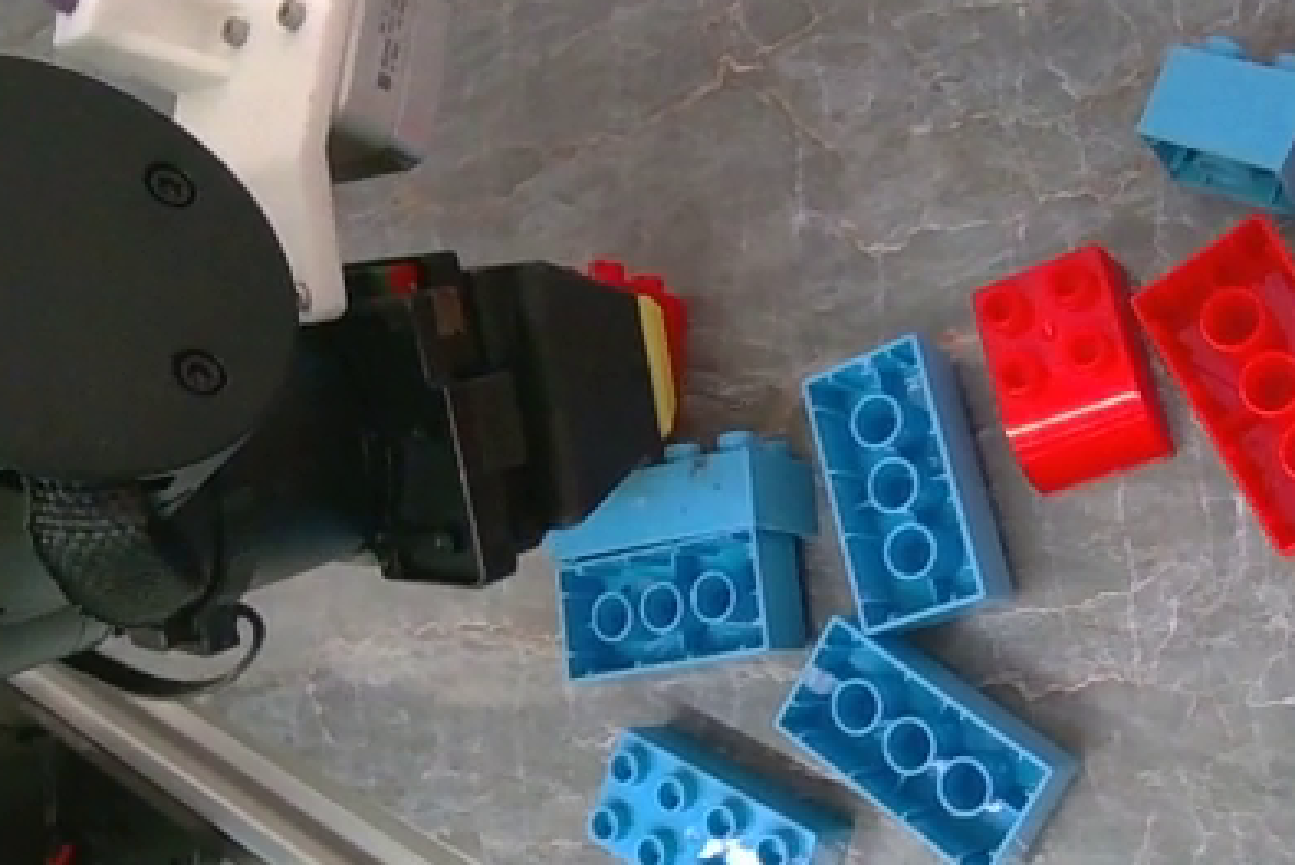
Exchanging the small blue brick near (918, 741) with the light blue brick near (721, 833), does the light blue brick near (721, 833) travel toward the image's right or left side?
Right

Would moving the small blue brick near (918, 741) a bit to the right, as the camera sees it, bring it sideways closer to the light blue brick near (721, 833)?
No

